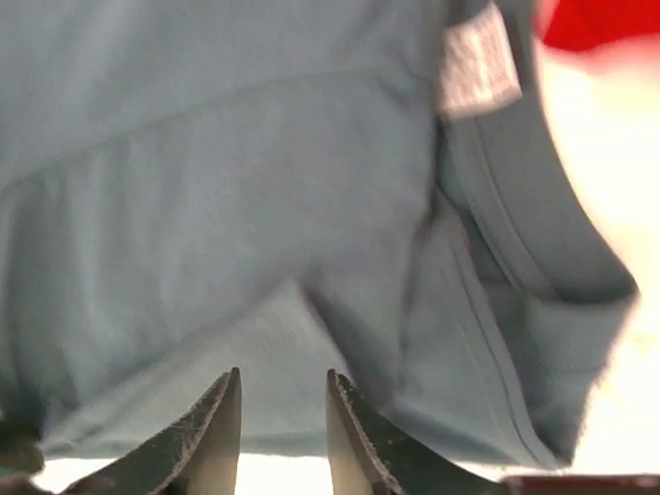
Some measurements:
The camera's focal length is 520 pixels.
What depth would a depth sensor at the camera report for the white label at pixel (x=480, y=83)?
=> 172 mm or so.
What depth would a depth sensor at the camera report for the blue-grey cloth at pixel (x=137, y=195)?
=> 225 mm or so.
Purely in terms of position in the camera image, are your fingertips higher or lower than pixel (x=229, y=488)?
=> In the camera image, the fingertips appear higher than pixel (x=229, y=488).
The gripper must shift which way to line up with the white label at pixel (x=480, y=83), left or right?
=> Right!
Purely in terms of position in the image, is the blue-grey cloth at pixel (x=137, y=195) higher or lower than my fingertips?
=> In the image, the blue-grey cloth at pixel (x=137, y=195) appears higher than the fingertips.
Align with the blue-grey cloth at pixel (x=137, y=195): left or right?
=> Going by the photo, left.
